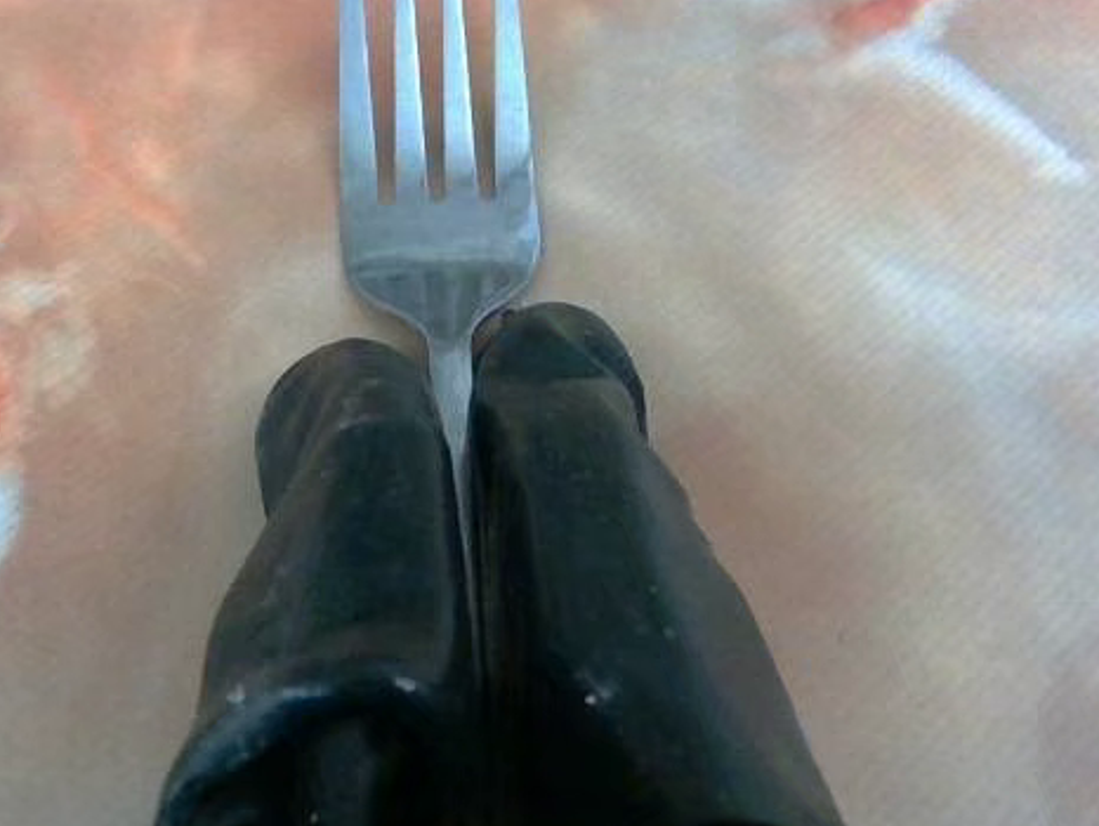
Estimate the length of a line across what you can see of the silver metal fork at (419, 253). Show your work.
Real span: about 2.4 cm
Opposite edges: (343, 253), (538, 253)
Span in pixels = 538 - 343 = 195 px
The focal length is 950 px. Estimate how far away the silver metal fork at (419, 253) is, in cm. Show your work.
Depth = focal length * real span / span in pixels = 950 * 2.4 / 195 = 11.7 cm
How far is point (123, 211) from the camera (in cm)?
11.7
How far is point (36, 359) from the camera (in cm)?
10.9
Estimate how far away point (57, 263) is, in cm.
11.4
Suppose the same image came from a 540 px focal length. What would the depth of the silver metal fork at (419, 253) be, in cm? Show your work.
Depth = focal length * real span / span in pixels = 540 * 2.4 / 195 = 6.6 cm
